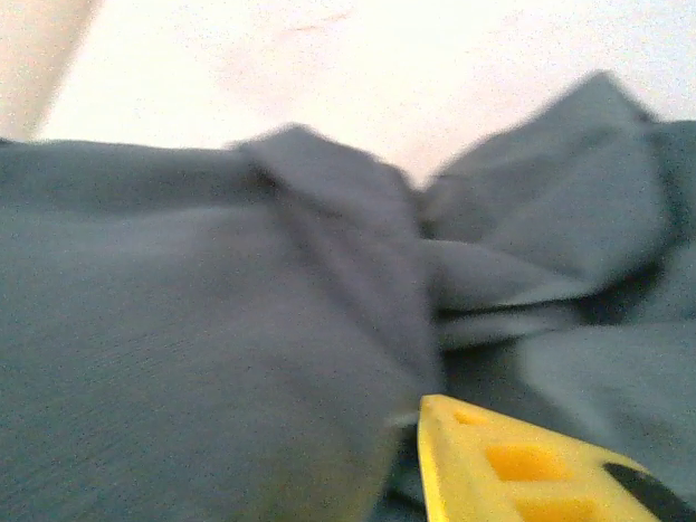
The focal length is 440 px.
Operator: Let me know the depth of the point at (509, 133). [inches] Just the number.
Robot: 7.4
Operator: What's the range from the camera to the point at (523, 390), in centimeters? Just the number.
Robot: 11.9
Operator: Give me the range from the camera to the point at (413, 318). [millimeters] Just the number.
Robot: 120
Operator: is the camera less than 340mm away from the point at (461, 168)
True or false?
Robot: True
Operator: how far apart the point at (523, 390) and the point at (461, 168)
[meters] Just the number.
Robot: 0.106
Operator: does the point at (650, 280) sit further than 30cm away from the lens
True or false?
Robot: False
